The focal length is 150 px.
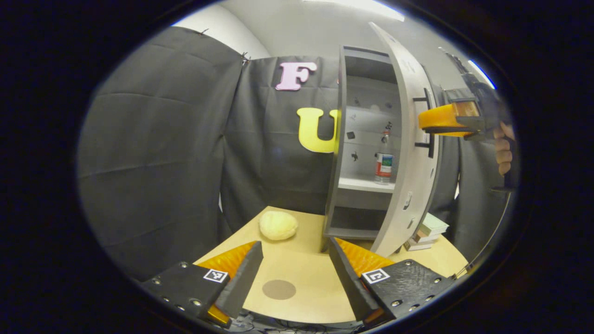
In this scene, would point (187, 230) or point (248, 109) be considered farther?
point (248, 109)

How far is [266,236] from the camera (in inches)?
24.37

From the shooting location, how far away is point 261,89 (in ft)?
3.299

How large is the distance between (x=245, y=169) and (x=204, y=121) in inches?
19.86

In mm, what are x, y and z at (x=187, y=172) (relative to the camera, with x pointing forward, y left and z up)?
(734, 660, -25)

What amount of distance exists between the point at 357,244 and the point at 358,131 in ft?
2.179

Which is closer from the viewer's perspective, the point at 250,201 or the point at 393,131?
the point at 393,131

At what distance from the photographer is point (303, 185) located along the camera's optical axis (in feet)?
3.286

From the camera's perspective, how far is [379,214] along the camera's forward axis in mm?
649

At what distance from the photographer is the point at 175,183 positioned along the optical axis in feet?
2.135

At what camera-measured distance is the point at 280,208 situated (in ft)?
3.452

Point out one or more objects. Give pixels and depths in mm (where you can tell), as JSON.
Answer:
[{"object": "tan table", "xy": [301, 273], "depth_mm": 417}, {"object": "grey cabinet", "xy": [340, 139], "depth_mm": 458}, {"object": "bottle", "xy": [384, 162], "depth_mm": 509}, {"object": "round coaster", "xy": [279, 289]}]

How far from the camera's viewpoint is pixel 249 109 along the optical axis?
1009 millimetres

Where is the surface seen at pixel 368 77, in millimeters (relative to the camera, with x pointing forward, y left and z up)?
(646, -443, 624)

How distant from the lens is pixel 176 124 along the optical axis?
24.10 inches

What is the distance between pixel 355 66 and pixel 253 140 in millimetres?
857

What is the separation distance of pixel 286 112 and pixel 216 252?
103.2cm
